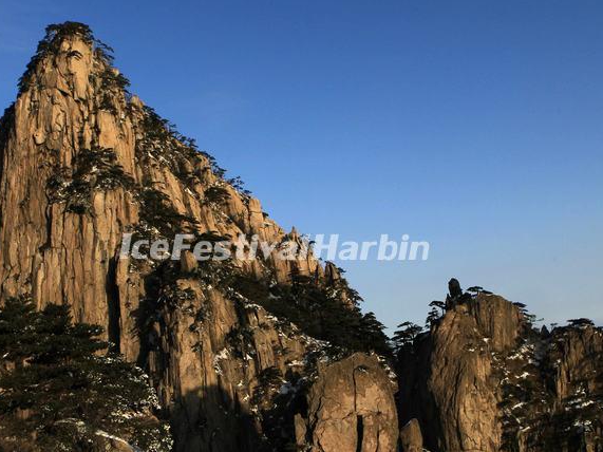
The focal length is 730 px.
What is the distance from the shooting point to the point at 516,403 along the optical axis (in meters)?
64.1

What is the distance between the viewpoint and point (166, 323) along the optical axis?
67.8 m

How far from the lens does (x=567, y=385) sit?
64.4 meters

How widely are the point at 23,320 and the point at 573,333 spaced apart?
47617 mm

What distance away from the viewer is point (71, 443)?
3975cm

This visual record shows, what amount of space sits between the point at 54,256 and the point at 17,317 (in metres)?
32.2

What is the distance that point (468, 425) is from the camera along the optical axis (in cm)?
6181

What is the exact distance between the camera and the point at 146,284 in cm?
7301

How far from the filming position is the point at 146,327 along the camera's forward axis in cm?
7029

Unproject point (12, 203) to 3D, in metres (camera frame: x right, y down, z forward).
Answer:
(-31.70, -2.48, 78.41)

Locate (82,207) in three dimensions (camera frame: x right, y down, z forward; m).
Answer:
(-22.84, -1.92, 75.03)

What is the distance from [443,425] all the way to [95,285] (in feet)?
120

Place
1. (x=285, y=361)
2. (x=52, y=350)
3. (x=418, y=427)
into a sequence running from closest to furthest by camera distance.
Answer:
(x=52, y=350) → (x=418, y=427) → (x=285, y=361)

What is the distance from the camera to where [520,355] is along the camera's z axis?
67366 millimetres

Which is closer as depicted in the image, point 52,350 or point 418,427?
point 52,350

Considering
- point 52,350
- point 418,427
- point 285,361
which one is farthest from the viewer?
point 285,361

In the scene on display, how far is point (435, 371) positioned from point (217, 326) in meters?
21.1

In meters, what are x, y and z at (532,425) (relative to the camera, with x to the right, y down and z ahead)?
(19.81, 17.09, 62.49)

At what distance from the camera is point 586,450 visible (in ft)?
194

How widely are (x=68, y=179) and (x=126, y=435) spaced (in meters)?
36.5

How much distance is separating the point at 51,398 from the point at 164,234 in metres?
39.3

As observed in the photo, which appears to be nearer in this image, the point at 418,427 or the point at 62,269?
the point at 418,427

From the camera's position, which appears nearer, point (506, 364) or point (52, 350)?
point (52, 350)
